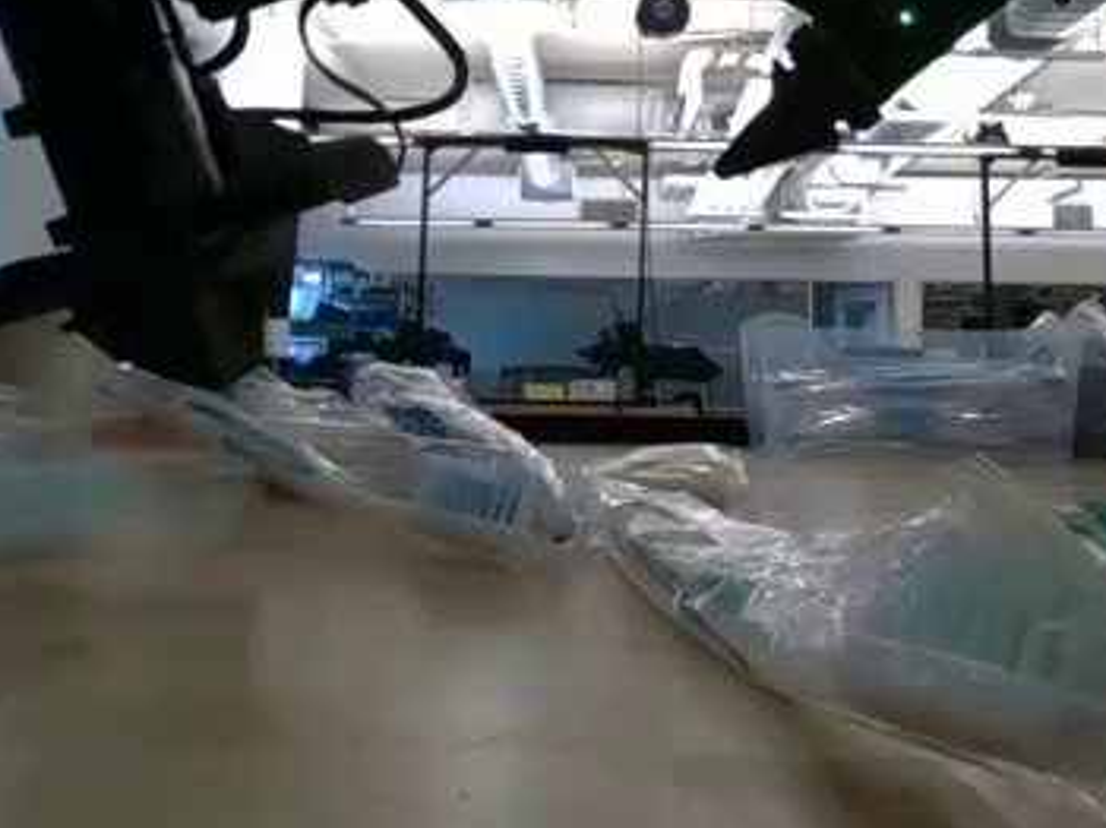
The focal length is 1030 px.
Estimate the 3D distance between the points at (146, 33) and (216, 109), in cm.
4.0
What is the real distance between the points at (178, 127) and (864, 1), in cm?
37.4
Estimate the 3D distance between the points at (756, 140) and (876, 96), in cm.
10.4
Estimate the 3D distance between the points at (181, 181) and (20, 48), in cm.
7.1
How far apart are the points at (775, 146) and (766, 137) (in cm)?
0.8
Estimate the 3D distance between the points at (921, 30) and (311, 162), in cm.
36.7
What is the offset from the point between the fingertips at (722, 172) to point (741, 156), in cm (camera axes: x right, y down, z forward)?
1.0, -0.8, -1.3
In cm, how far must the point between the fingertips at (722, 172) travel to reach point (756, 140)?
3.2
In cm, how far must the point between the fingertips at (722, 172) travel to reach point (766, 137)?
3.7
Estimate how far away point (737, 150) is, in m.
0.611
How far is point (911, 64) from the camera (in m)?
0.571
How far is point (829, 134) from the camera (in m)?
0.571
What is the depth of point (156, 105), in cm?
36.6
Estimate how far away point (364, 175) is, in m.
0.351
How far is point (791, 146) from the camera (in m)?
0.595
